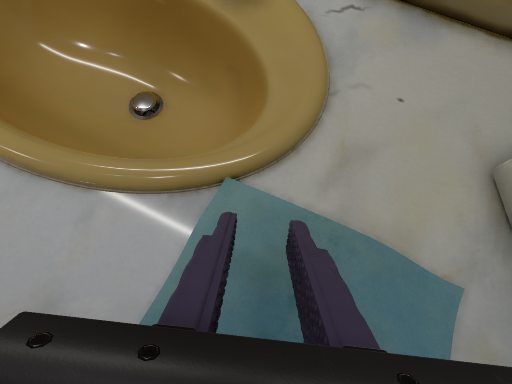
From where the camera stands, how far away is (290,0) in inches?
14.15

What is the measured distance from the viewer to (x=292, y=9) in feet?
1.160

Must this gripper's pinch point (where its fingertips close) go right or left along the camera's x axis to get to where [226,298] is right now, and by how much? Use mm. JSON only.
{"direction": "left", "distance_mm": 29}

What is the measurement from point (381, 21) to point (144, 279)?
1.340ft

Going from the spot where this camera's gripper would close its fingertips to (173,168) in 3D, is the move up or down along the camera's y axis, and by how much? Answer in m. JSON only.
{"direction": "up", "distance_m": 0.050}

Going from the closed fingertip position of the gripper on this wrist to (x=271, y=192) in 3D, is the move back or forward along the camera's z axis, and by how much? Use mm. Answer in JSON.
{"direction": "forward", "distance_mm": 78}

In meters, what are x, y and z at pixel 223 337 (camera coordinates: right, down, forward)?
(-0.008, 0.036, 0.072)

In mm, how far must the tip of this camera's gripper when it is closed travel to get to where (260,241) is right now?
61

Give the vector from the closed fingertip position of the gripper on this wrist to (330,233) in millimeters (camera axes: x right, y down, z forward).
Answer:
(65, 10, 62)

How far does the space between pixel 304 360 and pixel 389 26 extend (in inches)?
16.64

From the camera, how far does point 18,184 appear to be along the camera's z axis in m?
0.281

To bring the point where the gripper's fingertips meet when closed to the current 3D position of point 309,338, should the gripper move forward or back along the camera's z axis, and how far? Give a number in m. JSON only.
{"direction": "back", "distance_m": 0.093}

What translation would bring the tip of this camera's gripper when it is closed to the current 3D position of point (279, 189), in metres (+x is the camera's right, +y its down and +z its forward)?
(0.019, -0.031, 0.080)

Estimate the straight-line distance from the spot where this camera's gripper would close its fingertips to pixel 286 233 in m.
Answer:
0.067

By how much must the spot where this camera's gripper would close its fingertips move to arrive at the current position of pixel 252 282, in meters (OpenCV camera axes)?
(-0.007, 0.050, 0.046)

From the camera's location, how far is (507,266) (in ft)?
0.869

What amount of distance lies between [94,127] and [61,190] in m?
0.188

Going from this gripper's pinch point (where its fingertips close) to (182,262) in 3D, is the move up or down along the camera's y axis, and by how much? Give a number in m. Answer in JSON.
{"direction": "down", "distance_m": 0.033}

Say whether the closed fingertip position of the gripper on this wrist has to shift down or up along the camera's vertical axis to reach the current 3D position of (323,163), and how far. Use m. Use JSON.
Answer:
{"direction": "up", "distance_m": 0.058}

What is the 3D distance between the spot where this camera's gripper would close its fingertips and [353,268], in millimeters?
105
